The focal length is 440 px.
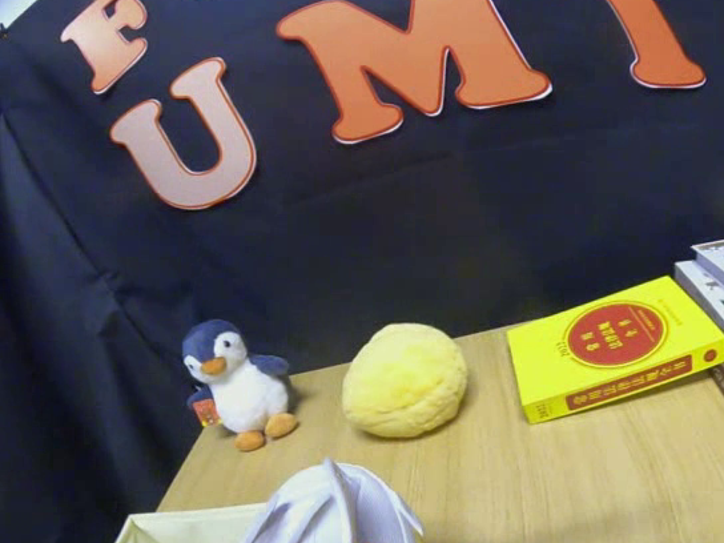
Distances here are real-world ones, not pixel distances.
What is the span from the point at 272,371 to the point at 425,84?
0.561 m

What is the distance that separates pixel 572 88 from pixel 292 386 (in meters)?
0.736

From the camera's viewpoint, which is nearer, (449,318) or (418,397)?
(418,397)

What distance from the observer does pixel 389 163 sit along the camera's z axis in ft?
2.276

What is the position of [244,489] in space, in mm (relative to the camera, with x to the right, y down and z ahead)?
(-171, 351, 536)

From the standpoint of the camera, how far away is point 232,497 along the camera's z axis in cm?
53.0

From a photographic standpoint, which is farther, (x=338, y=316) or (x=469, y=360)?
(x=338, y=316)

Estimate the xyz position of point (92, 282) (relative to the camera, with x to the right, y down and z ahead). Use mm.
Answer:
(-640, -4, 912)

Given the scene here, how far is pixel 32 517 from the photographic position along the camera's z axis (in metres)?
0.588

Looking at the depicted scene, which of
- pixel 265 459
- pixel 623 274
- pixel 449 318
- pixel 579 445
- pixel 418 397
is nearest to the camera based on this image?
pixel 579 445

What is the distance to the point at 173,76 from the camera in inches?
27.36

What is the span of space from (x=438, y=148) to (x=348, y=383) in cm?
43.2

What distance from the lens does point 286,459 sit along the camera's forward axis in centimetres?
55.6

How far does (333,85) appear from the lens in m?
0.651

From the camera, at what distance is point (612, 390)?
0.414 m

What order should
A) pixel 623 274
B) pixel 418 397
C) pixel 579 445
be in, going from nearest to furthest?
pixel 579 445 → pixel 418 397 → pixel 623 274

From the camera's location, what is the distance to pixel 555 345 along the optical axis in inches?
20.20

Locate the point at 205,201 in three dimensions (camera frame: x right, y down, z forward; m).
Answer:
(-0.300, -0.169, 0.817)

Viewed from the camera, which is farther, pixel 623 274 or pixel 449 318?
pixel 449 318

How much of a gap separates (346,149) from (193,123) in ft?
0.978

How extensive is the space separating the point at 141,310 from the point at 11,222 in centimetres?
43.4

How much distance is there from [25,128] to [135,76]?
1.303 ft

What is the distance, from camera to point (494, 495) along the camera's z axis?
37.6cm
